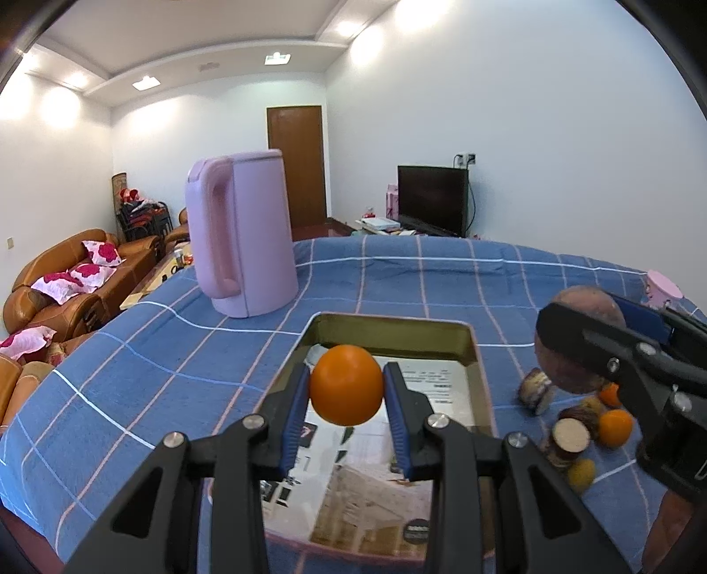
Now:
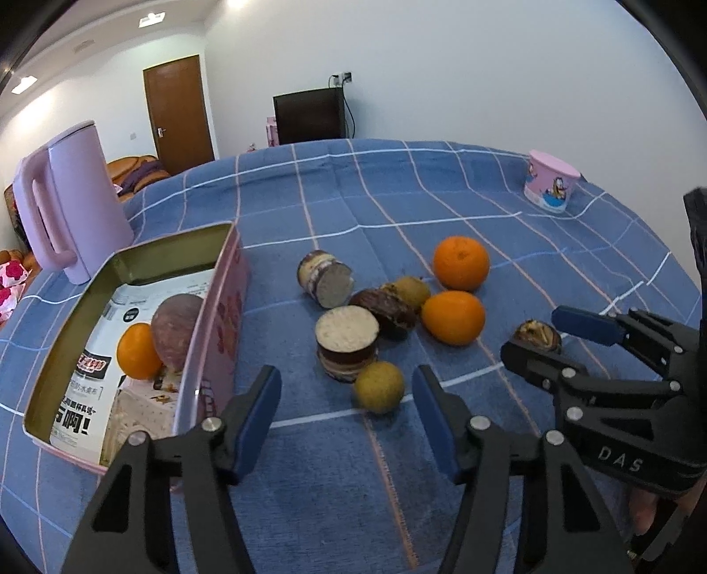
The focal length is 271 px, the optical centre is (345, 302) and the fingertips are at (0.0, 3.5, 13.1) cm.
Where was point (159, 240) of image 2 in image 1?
[384, 318]
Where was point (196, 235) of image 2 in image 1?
[428, 325]
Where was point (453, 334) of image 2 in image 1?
[613, 439]
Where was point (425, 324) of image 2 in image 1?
[598, 432]
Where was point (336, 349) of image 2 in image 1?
[569, 450]
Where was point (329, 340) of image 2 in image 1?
[565, 443]
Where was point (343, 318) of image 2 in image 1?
[569, 428]
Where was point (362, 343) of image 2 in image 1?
[582, 446]
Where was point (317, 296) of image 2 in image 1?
[538, 406]
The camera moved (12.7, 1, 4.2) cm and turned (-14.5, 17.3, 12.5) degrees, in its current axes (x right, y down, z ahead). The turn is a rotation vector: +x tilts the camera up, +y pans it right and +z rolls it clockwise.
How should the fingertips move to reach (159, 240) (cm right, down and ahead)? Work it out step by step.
Same point in image 1: (384, 318)
Lens distortion: too large to triangulate
Depth ≈ 20.1 cm
Right of the camera ≈ -17.1 cm
Down from the camera ≈ -5.7 cm
From the fingertips = (right, down, depth) - fingertips = (-17.1, -5.7, 20.1) - (0.0, 3.5, 13.1) = (-17.1, -9.2, 7.0) cm
Between the fingers? no
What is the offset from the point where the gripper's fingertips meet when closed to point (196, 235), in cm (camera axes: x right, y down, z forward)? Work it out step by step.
Same point in image 1: (428, 325)
Lens distortion: too large to triangulate
Depth ≈ 20.7 cm
Right of the camera ≈ -13.1 cm
Down from the camera ≈ -5.8 cm
From the fingertips = (right, down, depth) - fingertips = (-13.1, -5.8, 20.7) - (0.0, 3.5, 13.1) = (-13.1, -9.3, 7.6) cm
Between the fingers? no
